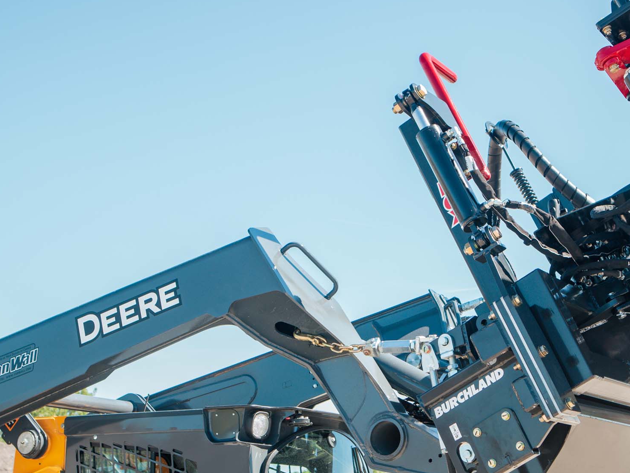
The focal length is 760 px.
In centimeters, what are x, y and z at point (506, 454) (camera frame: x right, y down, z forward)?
(86, 98, 331)

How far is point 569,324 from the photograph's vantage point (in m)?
3.40

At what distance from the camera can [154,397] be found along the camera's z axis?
5.44 metres

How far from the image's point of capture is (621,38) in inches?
133

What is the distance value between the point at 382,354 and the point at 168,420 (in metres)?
1.05

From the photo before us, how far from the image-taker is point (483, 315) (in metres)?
3.72

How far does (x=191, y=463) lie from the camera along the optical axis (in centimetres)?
329

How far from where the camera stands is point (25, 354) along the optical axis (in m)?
3.77

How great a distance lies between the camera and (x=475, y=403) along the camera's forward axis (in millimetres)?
3474

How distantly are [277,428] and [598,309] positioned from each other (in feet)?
5.36

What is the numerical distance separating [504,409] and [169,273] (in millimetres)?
1677

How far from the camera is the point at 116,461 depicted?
3451 mm

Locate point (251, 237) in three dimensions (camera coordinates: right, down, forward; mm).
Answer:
(-285, 9, 3510)

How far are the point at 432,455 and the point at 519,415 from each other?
1.52 ft

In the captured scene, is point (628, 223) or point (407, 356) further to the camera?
point (407, 356)

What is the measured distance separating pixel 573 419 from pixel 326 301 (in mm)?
1285

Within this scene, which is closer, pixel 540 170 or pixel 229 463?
pixel 229 463

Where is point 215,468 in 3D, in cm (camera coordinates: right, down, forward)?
(-42, 99, 319)

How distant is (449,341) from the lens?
395 centimetres

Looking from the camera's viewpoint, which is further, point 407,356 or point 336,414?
point 407,356

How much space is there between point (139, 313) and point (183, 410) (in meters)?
0.53
